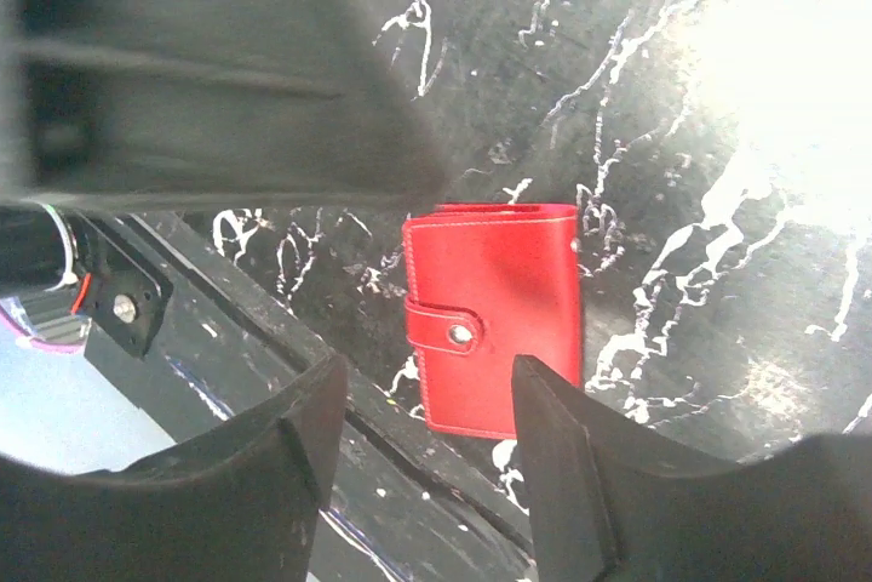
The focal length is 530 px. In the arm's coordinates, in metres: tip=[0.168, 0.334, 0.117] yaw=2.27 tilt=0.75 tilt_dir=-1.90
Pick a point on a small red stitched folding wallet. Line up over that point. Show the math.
Small red stitched folding wallet: pixel (493, 300)
Going straight down, the gripper lands at: (517, 295)
Error right in the picture: about -0.010 m
Error up in the picture: about -0.003 m
Picture right, in the arm's axes = (cos(yaw), sin(yaw)) = (cos(2.27), sin(2.27)) = (-0.644, 0.765)
Picture up, in the arm's axes = (-sin(yaw), cos(yaw)) = (-0.765, -0.644)
Move = error right * picture right + error up * picture up = -0.010 * (-0.644, 0.765) + (-0.003) * (-0.765, -0.644) = (0.009, -0.006) m
Target = tip + move = (0.168, 0.334) + (0.009, -0.006) = (0.177, 0.328) m
Length of the move = sqrt(0.009^2 + (-0.006)^2) = 0.011 m
Lined up before the move (within 0.02 m)? 0.011 < 0.02, so yes
